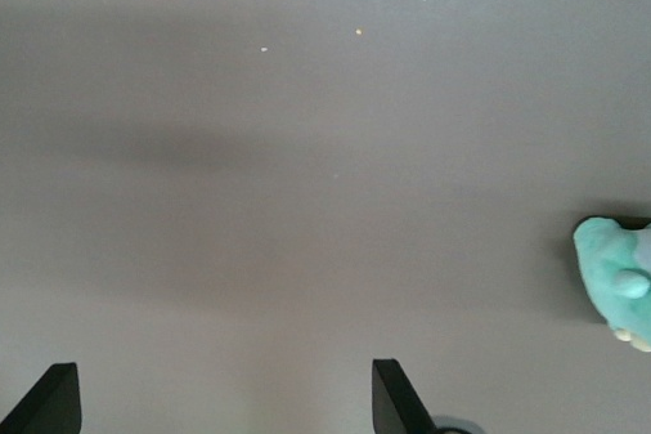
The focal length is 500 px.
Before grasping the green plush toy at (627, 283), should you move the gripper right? yes
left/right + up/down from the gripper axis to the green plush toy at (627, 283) right: 12.5in, down: 1.9in
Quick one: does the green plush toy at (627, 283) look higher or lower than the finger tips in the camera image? higher
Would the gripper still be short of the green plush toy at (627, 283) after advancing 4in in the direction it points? yes
